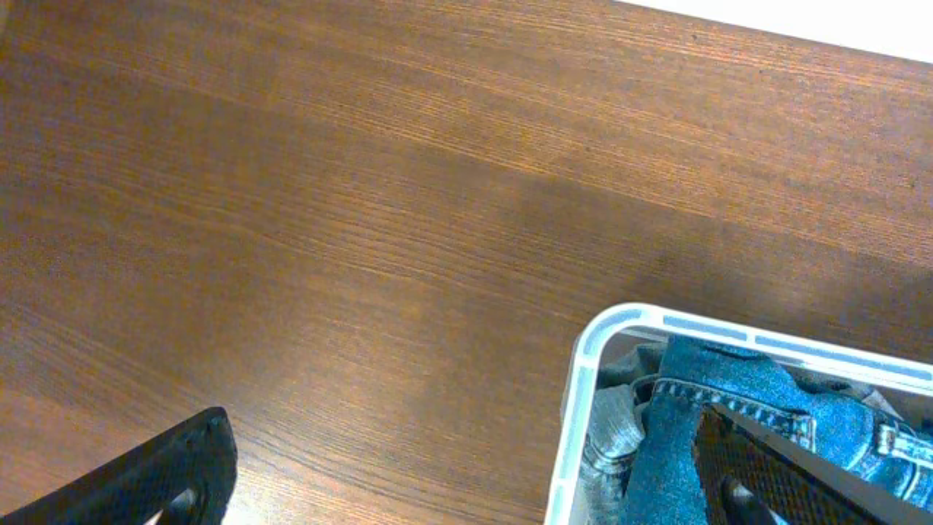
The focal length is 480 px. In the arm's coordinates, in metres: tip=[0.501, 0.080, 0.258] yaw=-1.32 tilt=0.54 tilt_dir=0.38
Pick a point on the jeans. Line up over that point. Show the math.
Jeans: at (831, 414)
Spot straight below the gripper: (492, 337)
Gap right in the image ≈ 0.167 m
Gap up in the image ≈ -0.026 m
Image right, in the arm's axes = (cos(yaw), sin(yaw)) = (cos(-1.32), sin(-1.32)) = (0.248, -0.969)
Image up, in the arm's axes = (-sin(yaw), cos(yaw)) = (0.969, 0.248)
Move = gap right × image right + gap up × image up = 0.167 × (0.248, -0.969) + (-0.026) × (0.969, 0.248) = (0.016, -0.168) m
Goal = tip + move = (0.501, 0.080) + (0.016, -0.168) = (0.517, -0.088) m
Distance to move = √(0.016² + (-0.168)²) = 0.169 m
Lined up before moving (within 0.02 m)? 0.169 ≥ 0.02, so no
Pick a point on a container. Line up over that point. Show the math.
Container: at (639, 321)
Spot straight below the gripper: (492, 337)
Gap right in the image ≈ 0.072 m
Gap up in the image ≈ 0.018 m
Image right, in the arm's axes = (cos(yaw), sin(yaw)) = (cos(-1.32), sin(-1.32)) = (0.248, -0.969)
Image up, in the arm's axes = (-sin(yaw), cos(yaw)) = (0.969, 0.248)
Move = gap right × image right + gap up × image up = 0.072 × (0.248, -0.969) + 0.018 × (0.969, 0.248) = (0.035, -0.065) m
Goal = tip + move = (0.501, 0.080) + (0.035, -0.065) = (0.536, 0.015) m
Distance to move = √(0.035² + (-0.065)²) = 0.074 m
Lined up before moving (within 0.02 m)? 0.074 ≥ 0.02, so no
